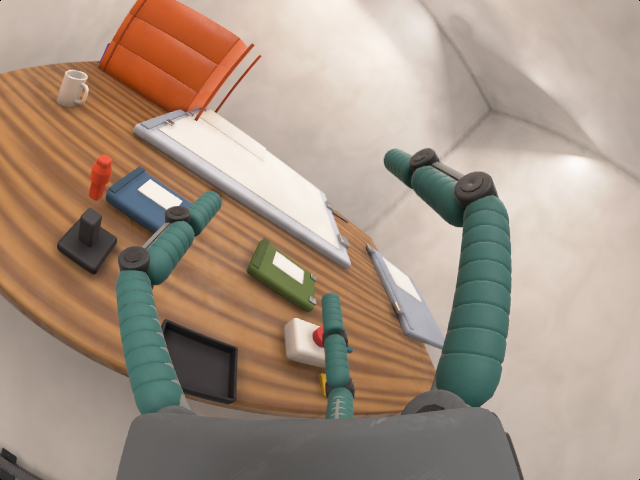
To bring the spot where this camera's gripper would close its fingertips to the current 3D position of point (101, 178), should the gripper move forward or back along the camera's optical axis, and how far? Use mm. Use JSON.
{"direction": "forward", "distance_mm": 21}

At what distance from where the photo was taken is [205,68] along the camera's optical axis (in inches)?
25.65

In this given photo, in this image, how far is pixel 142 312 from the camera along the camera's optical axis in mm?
62

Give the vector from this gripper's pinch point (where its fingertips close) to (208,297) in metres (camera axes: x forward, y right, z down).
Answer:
(0.211, -0.187, 0.109)

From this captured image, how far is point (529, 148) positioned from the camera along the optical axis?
1464 millimetres

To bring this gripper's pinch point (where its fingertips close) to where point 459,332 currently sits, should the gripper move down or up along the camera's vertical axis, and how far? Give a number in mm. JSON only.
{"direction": "down", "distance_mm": 30}

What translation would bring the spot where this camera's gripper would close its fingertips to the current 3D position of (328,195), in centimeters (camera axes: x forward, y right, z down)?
(224.1, 9.2, -44.1)

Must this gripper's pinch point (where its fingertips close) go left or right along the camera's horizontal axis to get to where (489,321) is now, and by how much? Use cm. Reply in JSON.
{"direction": "right", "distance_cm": 4.2}

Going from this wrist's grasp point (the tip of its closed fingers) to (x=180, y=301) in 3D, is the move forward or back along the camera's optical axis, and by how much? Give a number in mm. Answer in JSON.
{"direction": "forward", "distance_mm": 162}

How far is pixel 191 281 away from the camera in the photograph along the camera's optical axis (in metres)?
0.37

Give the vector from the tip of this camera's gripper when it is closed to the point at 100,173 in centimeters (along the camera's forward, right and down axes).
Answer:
(1.6, -24.1, -6.5)

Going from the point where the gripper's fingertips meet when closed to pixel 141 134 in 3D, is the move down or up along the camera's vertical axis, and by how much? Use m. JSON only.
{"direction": "up", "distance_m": 0.279}

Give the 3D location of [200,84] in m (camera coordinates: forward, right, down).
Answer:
(0.684, -0.442, -0.576)

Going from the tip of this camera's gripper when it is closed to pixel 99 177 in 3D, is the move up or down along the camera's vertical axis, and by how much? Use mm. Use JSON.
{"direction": "up", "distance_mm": 61}

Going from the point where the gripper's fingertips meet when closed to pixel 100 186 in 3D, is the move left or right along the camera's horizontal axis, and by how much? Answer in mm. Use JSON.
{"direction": "left", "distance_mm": 254}

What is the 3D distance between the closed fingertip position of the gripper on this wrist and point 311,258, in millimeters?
602

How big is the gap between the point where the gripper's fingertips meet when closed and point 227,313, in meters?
0.30

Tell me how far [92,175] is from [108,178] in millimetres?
22

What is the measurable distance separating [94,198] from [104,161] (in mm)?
54

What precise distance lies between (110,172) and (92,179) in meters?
0.03
